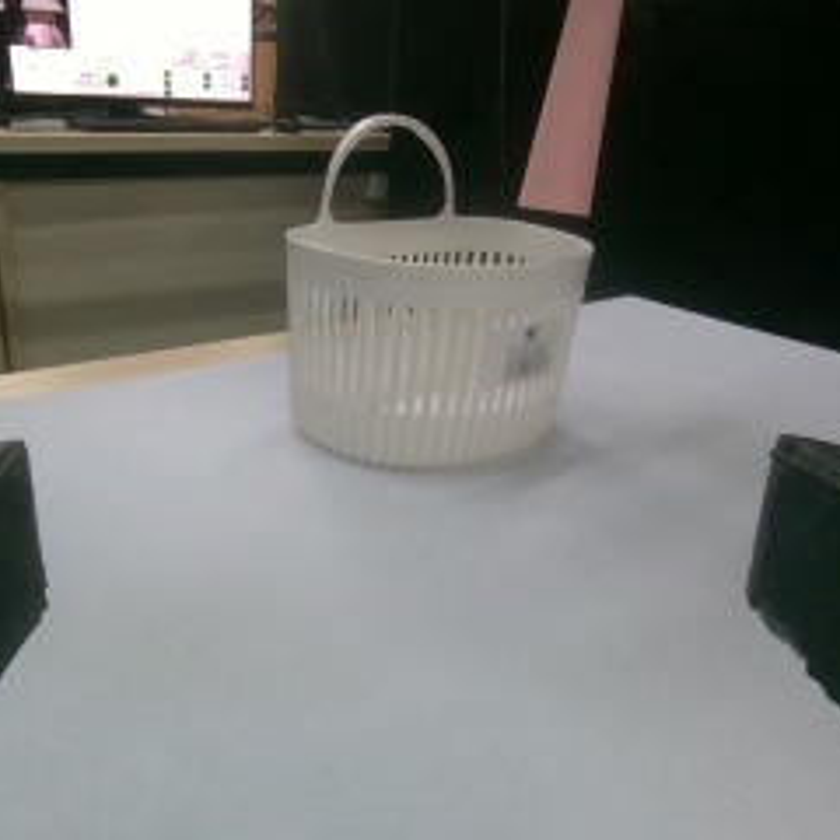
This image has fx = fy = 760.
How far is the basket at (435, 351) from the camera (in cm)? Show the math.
True span ~ 14.1 cm
Edge pixels: (287, 266), (573, 334)
Span in pixels = sqrt((573 - 287)**2 + (334 - 266)**2) = 294 px
Depth = focal length * true span / span in pixels = 760 * 14.1 / 294 = 36.4 cm
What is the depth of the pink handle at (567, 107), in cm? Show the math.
True span ~ 2.6 cm
Edge pixels: (545, 102), (606, 117)
Span in pixels = sqrt((606 - 545)**2 + (117 - 102)**2) = 63 px
Depth = focal length * true span / span in pixels = 760 * 2.6 / 63 = 31.4 cm
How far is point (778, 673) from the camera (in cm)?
24.6
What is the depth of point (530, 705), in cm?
22.8
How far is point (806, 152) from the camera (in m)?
0.959
